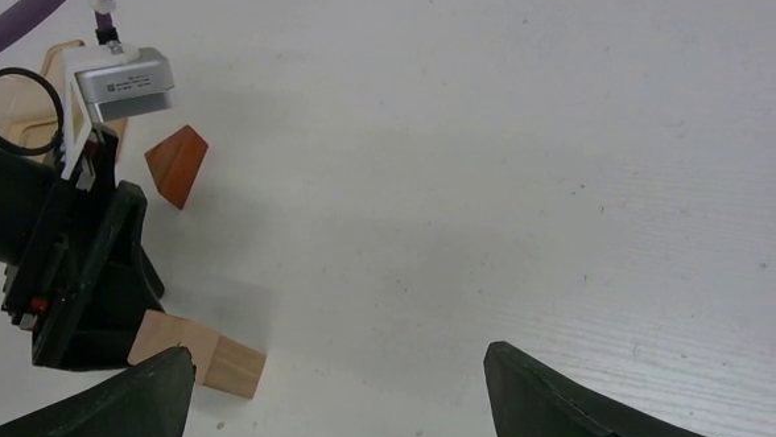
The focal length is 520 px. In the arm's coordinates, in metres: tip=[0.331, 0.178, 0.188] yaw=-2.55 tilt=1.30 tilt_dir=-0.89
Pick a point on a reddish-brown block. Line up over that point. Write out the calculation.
Reddish-brown block: pixel (173, 159)
Spot straight below the gripper: (436, 432)
Offset right in the image ~ -0.177 m
Offset up in the image ~ 0.203 m
Image right, in the arm's axes = (cos(yaw), sin(yaw)) = (cos(-2.55), sin(-2.55)) = (-0.830, -0.558)
Image up, in the arm's axes = (-sin(yaw), cos(yaw)) = (0.558, -0.830)
Move = offset right * image right + offset up * image up = -0.177 * (-0.830, -0.558) + 0.203 * (0.558, -0.830) = (0.260, -0.070) m
Goal = tip + move = (0.331, 0.178) + (0.260, -0.070) = (0.591, 0.108) m
Distance to move = sqrt(0.260**2 + (-0.070)**2) = 0.269 m
Already lined up (within 0.02 m)? 0.269 >= 0.02, so no
